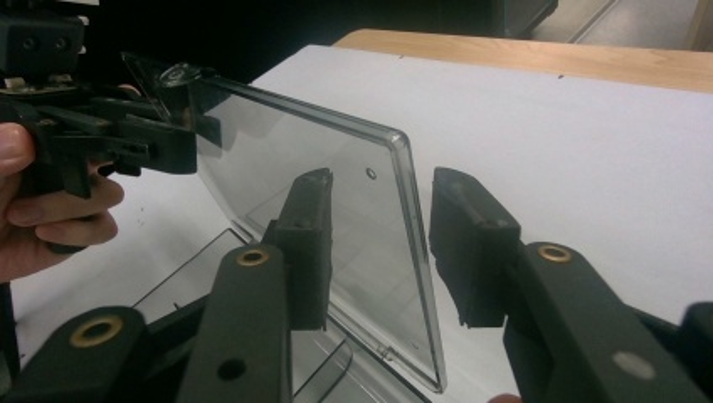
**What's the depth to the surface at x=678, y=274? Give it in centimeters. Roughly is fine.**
20 centimeters.

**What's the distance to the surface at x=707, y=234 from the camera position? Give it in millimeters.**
207 millimeters.

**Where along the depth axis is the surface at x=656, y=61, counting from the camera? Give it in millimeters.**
362 millimeters.

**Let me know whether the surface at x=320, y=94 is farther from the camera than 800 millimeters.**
No.

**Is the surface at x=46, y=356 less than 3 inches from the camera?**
Yes.

